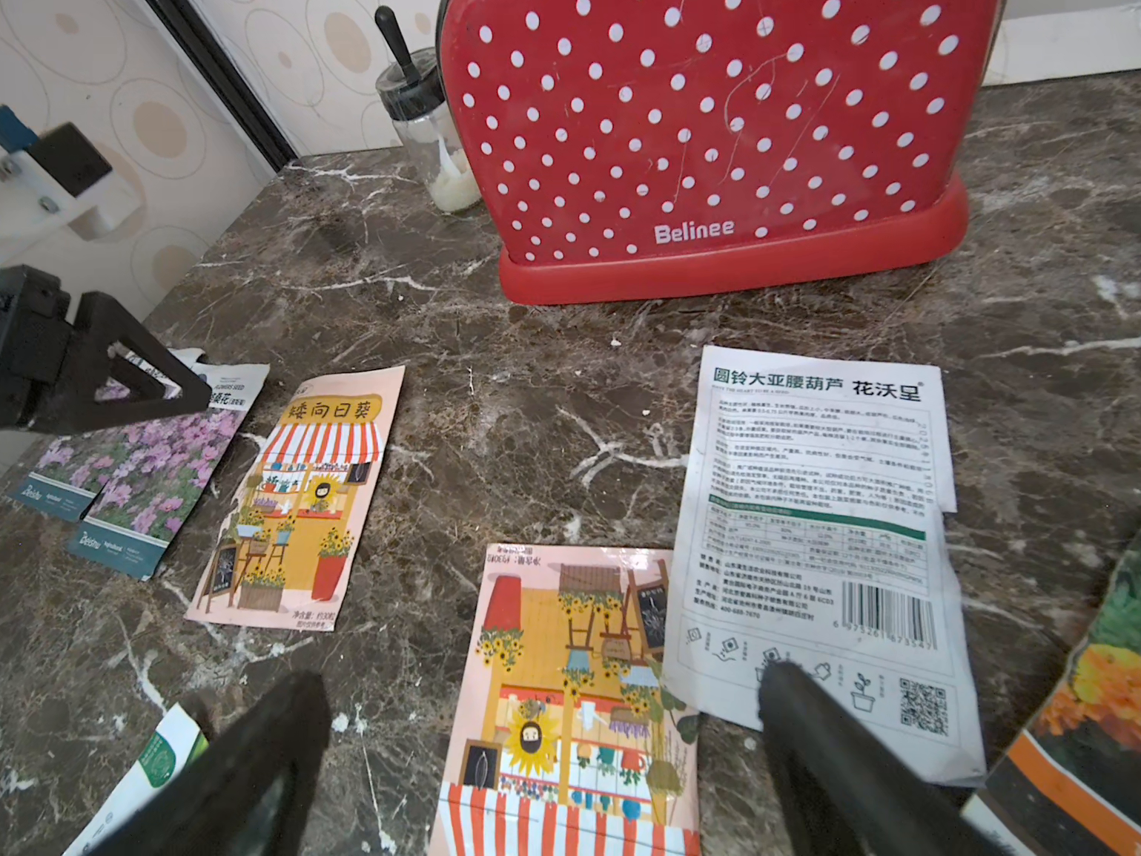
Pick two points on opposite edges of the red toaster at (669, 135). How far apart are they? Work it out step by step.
Real size ≈ 24.1 cm
Endpoints: (460, 135), (961, 135)
Size in the image = 961 - 460 = 501 px
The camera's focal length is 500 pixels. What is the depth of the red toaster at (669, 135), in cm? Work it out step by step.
Distance from the camera = focal length · real size / size in the image = 500 · 24.1 / 501 = 24.1 cm
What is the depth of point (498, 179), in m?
0.287
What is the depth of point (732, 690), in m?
0.202
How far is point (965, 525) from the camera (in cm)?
21.0
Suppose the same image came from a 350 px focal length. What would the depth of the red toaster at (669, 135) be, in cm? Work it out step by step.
Distance from the camera = focal length · real size / size in the image = 350 · 24.1 / 501 = 16.8 cm
